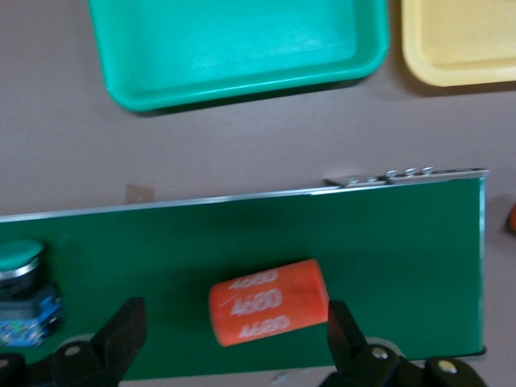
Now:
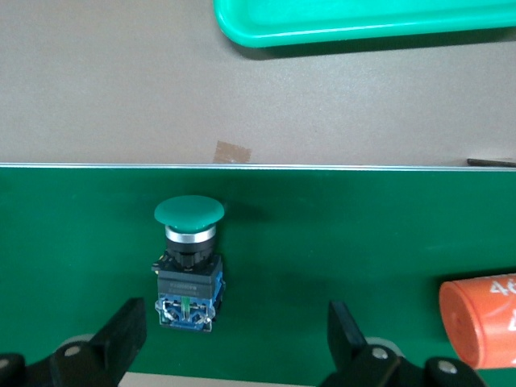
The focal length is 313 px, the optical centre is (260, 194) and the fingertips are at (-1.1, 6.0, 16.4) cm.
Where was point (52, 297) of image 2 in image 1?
out of view
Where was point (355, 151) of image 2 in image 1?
[237, 181]
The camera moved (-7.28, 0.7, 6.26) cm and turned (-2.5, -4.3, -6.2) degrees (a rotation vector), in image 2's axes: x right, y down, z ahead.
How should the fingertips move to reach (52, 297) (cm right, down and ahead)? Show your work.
Match in image 1: out of view, so can't triangulate
Depth by eye ≈ 22.0 cm
Right of the camera ≈ -14.8 cm
Down from the camera ≈ 7.3 cm
From the fingertips = (right, down, depth) − fingertips = (-14.8, 7.3, 22.0) − (-1.1, 6.0, 16.4) = (-13.7, 1.3, 5.6) cm
Between the fingers? no
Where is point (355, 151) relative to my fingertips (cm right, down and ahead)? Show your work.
Match in image 1: (237, 181)
Lens distortion: small
Corrected for the turn = (237, 181) rotated by (2.5, 4.3, 6.2) degrees = (263, 166)
Disparity in x = 263 − 355 = -92 px
Pixels from centre = 263 − 260 = 3 px
Depth = (focal length × move right − pixels from centre × move ahead) / disparity = (313 × (-7.28) − 3 × 6.26) / (-92) = (-2278.64 − 18.78) / (-92) = -2297.42 / (-92) = 25.0 cm
Right of the camera = (x − centre x) × depth / focal length = (355 − 260) × 25.0 / 313 = 7.6 cm
Down from the camera = (y − centre y) × depth / focal length = (151 − 194) × 25.0 / 313 = -3.4 cm
From the fingertips = (right, down, depth) − fingertips = (7.6, -3.4, 25.0) − (-1.1, 6.0, 16.4) = (8.7, -9.4, 8.6) cm
Between the fingers? no
